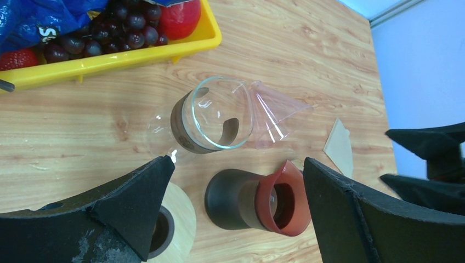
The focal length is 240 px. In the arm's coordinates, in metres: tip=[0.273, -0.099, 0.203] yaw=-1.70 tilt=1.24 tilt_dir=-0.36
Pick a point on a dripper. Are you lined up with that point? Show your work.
Dripper: at (272, 114)
Spot straight below the gripper: (151, 180)
Offset right in the picture ≈ 0.213 m
Offset up in the picture ≈ 0.137 m
Picture right, in the arm's axes = (cos(yaw), sin(yaw)) = (cos(-1.70), sin(-1.70)) = (-0.129, -0.992)
Picture up, in the arm's axes = (-sin(yaw), cos(yaw)) = (0.992, -0.129)
Move = offset right × picture right + offset up × picture up = 0.213 × (-0.129, -0.992) + 0.137 × (0.992, -0.129) = (0.108, -0.229) m
Target = tip + move = (0.273, -0.099) + (0.108, -0.229) = (0.381, -0.328) m
Length of the move = √(0.108² + (-0.229)²) = 0.253 m
Lined up (within 0.02 m)? 0.253 ≥ 0.02, so no
